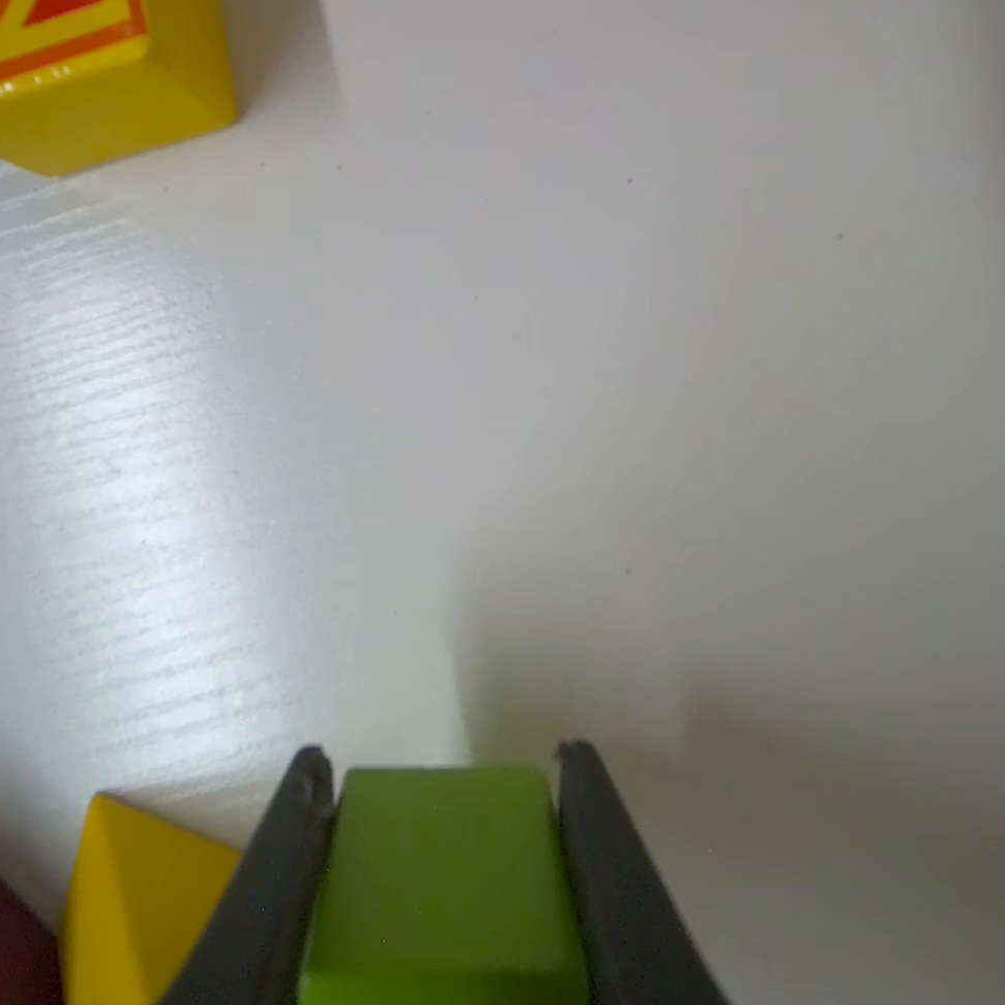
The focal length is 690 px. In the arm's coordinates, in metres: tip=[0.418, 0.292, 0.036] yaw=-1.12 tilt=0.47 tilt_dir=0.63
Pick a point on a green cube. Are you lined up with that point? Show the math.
Green cube: at (445, 928)
Where the gripper would land: (438, 794)
Gap right in the image ~ 0.003 m
Gap up in the image ~ 0.001 m
Image right, in the arm's axes = (cos(yaw), sin(yaw)) = (cos(-1.12), sin(-1.12)) = (0.436, -0.900)
Image up, in the arm's axes = (-sin(yaw), cos(yaw)) = (0.900, 0.436)
Move = gap right * image right + gap up * image up = 0.003 * (0.436, -0.900) + 0.001 * (0.900, 0.436) = (0.002, -0.002) m
Target = tip + move = (0.418, 0.292) + (0.002, -0.002) = (0.420, 0.290) m
Length of the move = sqrt(0.002**2 + (-0.002)**2) = 0.003 m
Lined up (within 0.02 m)? 0.003 < 0.02, so yes
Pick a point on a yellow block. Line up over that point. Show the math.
Yellow block: at (88, 73)
Where the gripper would land: (438, 794)
Gap right in the image ~ -0.053 m
Gap up in the image ~ 0.095 m
Image right, in the arm's axes = (cos(yaw), sin(yaw)) = (cos(-1.12), sin(-1.12)) = (0.436, -0.900)
Image up, in the arm's axes = (-sin(yaw), cos(yaw)) = (0.900, 0.436)
Move = gap right * image right + gap up * image up = -0.053 * (0.436, -0.900) + 0.095 * (0.900, 0.436) = (0.062, 0.089) m
Target = tip + move = (0.418, 0.292) + (0.062, 0.089) = (0.480, 0.381) m
Length of the move = sqrt(0.062**2 + 0.089**2) = 0.108 m
Lined up already (within 0.02 m)? 0.108 >= 0.02, so no
